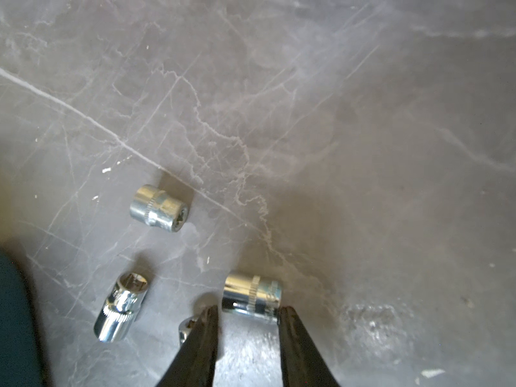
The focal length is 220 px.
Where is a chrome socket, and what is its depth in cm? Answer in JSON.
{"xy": [157, 210], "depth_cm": 10.5}
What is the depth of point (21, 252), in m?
0.146
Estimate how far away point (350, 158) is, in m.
0.101
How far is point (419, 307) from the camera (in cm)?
9.4
